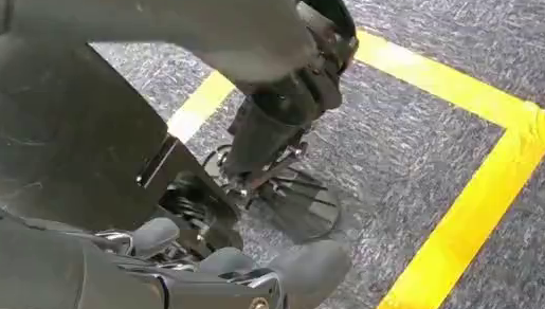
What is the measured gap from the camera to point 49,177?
0.675ft

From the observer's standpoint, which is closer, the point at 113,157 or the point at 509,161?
the point at 113,157

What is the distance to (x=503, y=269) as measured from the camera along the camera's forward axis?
453 mm

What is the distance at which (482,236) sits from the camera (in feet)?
1.529

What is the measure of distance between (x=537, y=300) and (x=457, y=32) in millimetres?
292

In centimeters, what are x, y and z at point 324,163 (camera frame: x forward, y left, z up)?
(53.0, -5.7, -1.0)

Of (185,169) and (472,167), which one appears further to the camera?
(472,167)

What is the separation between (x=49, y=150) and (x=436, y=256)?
38.5 centimetres

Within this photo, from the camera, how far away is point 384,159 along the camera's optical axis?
1.677 ft

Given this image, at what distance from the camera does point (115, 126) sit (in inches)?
8.78

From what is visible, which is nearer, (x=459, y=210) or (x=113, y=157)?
(x=113, y=157)

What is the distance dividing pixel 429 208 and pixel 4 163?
40.3cm

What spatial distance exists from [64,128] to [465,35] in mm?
479

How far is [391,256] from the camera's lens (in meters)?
0.476

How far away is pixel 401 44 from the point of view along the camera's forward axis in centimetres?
55.6

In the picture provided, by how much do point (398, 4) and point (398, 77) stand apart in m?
0.103

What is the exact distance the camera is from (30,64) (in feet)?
0.622

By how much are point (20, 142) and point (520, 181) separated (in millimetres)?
452

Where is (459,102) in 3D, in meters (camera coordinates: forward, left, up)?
(0.516, -0.201, 0.058)

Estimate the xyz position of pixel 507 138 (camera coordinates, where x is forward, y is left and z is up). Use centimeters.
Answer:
(49.0, -23.7, 1.7)

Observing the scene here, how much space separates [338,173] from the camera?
52.1 centimetres
